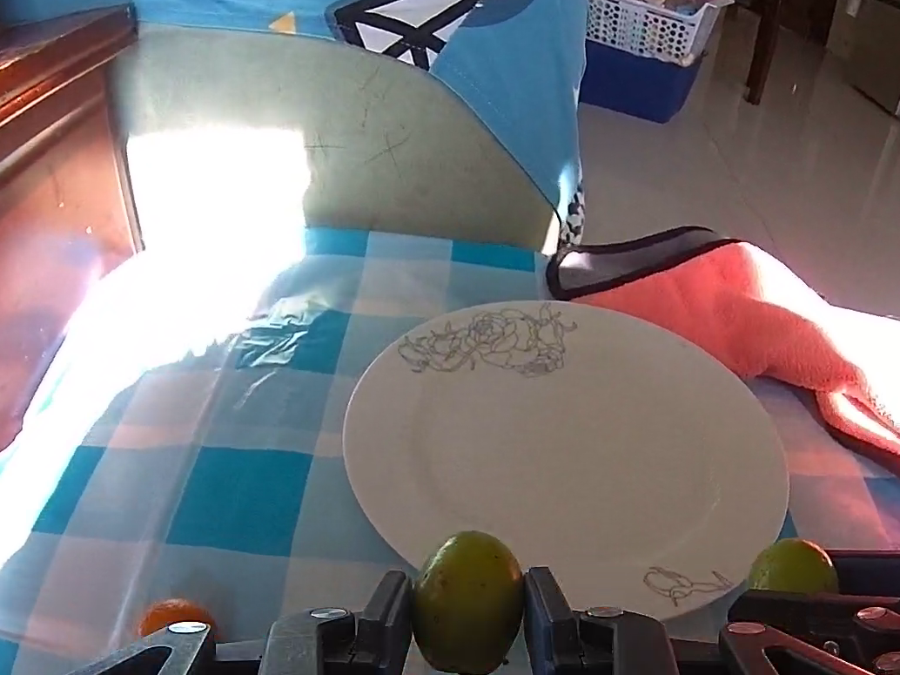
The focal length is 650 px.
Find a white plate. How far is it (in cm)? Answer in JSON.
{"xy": [580, 434], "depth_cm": 30.8}
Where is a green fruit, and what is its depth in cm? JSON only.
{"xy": [469, 590], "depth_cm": 13.9}
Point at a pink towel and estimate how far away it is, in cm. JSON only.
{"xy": [889, 390], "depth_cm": 30.1}
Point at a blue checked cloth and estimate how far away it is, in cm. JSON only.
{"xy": [174, 461], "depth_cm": 28.4}
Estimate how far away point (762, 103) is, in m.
2.02
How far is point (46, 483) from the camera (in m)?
0.27
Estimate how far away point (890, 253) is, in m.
1.30
